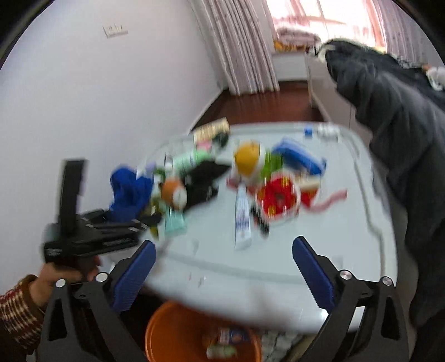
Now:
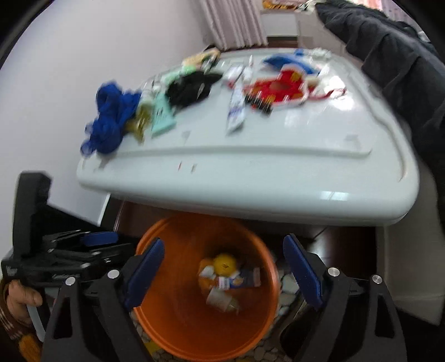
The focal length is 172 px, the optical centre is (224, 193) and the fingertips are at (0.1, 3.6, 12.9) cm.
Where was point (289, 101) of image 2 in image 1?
[288, 214]
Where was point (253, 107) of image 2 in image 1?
[256, 220]
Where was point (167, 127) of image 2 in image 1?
[179, 229]
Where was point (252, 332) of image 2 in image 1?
out of view
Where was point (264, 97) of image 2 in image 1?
[266, 209]
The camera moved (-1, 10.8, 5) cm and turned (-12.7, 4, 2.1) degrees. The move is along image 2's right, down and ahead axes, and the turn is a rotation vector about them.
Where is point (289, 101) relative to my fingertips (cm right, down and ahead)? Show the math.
Same point in image 1: (288, 214)
Lens distortion: too large to triangulate
Depth ≈ 20.8 cm
Right of the camera ≈ 9.3 cm
Down from the camera ≈ -13.2 cm
From the fingertips = (right, down, depth) - fingertips = (9.3, -13.2, 20.8) - (0.1, 3.6, 12.9) = (9.2, -16.8, 7.9) cm
Between the fingers? no
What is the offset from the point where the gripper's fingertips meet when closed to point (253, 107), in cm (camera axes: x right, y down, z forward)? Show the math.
Same point in image 1: (256, 220)
Lens distortion: too large to triangulate
Depth ≈ 22.5 cm
Right of the camera ≈ 4.3 cm
Down from the camera ≈ -12.6 cm
From the fingertips = (right, down, depth) - fingertips = (4.3, -12.6, 22.5) - (0.1, 3.6, 12.9) = (4.2, -16.2, 9.6) cm
Between the fingers? no
